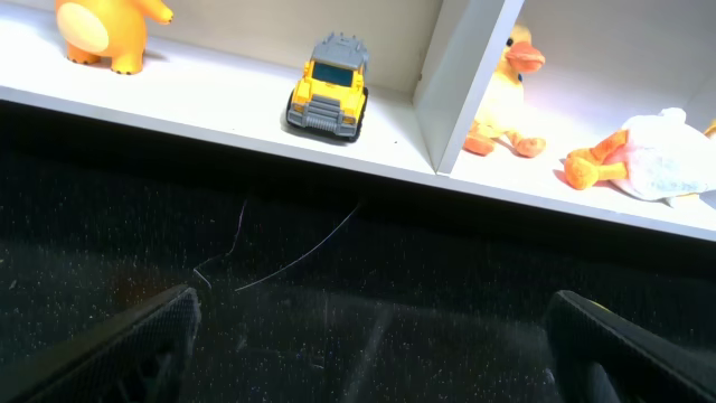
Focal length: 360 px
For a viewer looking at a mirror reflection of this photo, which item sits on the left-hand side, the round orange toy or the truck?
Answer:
the truck
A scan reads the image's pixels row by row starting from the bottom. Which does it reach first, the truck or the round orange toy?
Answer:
the truck
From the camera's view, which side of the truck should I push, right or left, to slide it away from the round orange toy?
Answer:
left
